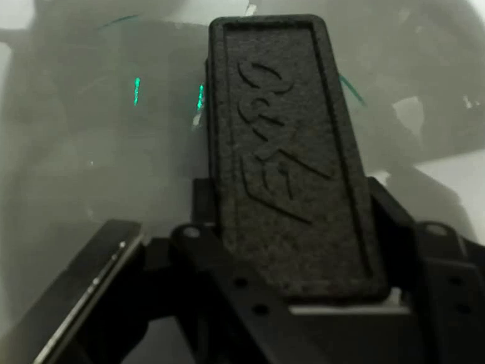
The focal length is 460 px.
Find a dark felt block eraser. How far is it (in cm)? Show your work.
Location: (286, 171)
Edges: (211, 176), (356, 147)
Size in the image = √((356 − 211)² + (176 − 147)²) = 148 px
Physical size ≈ 4.9 cm
Distance = focal length × physical size / size in the image = 460 × 4.9 / 148 = 15.2 cm
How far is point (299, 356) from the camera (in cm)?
7.2
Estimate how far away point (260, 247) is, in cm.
13.6
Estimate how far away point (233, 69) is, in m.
0.173
